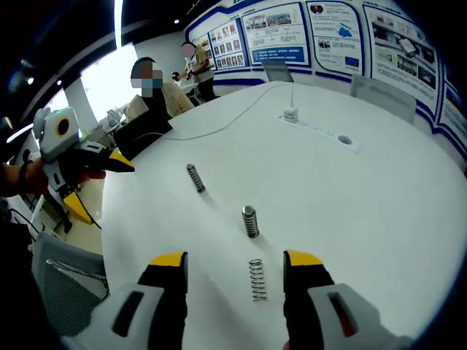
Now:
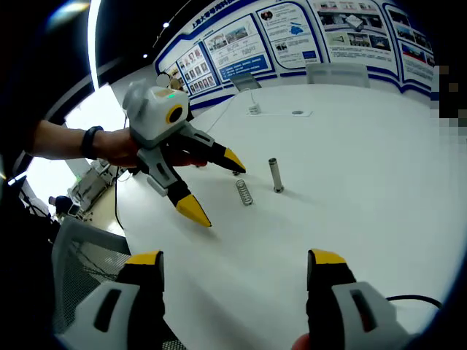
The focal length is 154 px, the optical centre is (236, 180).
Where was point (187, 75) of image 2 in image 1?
[217, 49]
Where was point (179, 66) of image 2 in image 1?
[210, 38]
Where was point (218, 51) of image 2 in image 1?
[255, 31]
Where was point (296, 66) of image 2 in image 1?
[335, 69]
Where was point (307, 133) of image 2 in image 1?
[357, 186]
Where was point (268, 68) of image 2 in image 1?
[305, 62]
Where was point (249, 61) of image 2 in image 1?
[285, 50]
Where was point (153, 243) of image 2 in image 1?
hidden
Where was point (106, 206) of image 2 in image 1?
hidden
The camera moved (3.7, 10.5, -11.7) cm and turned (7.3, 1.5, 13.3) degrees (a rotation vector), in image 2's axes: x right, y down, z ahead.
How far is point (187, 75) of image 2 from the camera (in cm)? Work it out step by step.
In image 1: (217, 49)
Lens distortion: too large to triangulate
Estimated depth ≈ 288.4 cm
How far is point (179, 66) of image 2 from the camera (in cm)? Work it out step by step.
In image 1: (210, 38)
Lens distortion: too large to triangulate
Estimated depth ≈ 280.7 cm
